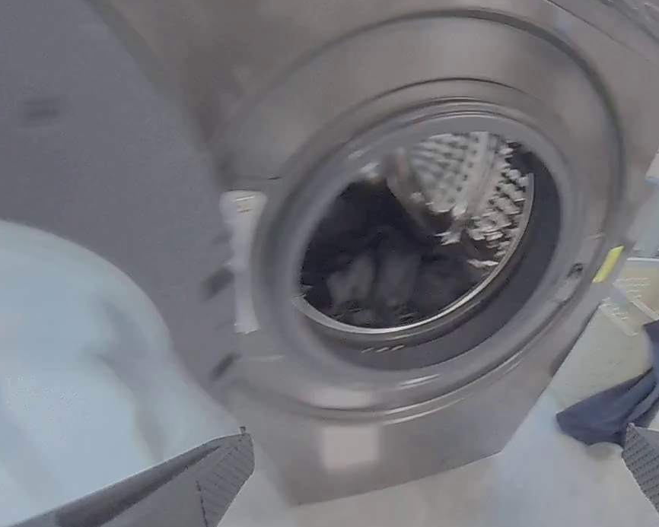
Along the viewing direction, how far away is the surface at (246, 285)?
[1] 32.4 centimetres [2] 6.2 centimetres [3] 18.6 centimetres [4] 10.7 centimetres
1
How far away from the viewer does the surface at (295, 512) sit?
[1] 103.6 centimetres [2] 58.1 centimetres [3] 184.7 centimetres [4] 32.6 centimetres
2
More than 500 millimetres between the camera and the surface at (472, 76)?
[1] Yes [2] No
2
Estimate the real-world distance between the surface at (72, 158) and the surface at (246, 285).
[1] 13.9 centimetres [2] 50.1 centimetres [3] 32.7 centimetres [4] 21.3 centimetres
4
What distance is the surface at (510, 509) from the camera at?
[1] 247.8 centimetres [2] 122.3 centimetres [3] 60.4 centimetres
3
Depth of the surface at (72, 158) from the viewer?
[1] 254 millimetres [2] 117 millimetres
2
